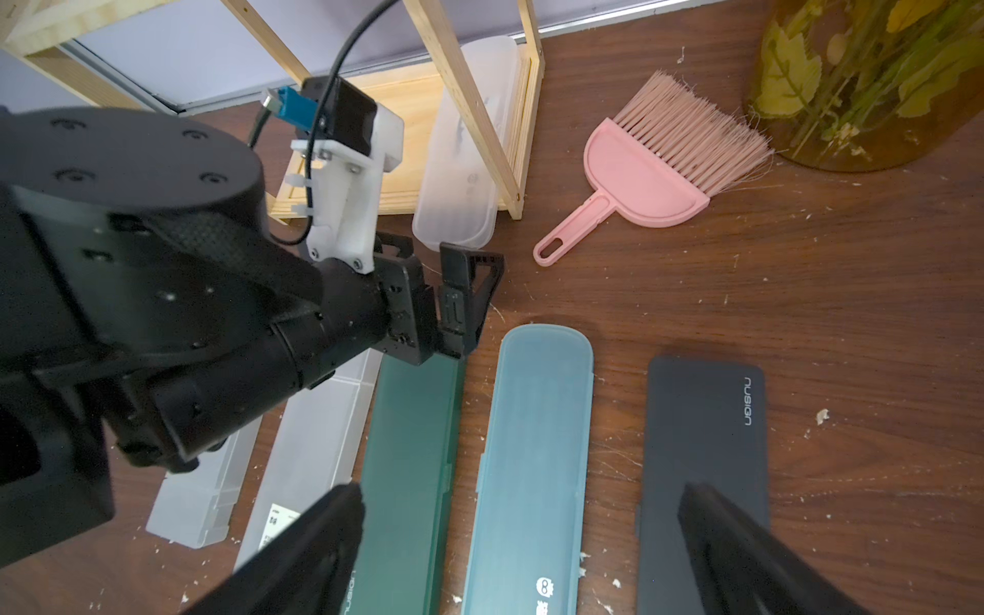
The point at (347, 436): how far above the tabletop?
~17mm
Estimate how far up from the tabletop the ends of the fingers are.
~178mm
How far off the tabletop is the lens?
~281mm
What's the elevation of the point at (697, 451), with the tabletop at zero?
~23mm
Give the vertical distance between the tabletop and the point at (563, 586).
~18mm
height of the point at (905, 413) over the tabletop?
~0mm
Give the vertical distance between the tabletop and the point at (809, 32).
~64mm
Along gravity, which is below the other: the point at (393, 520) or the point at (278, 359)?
the point at (393, 520)
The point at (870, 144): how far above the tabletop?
~18mm
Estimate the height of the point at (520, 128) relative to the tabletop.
~19mm
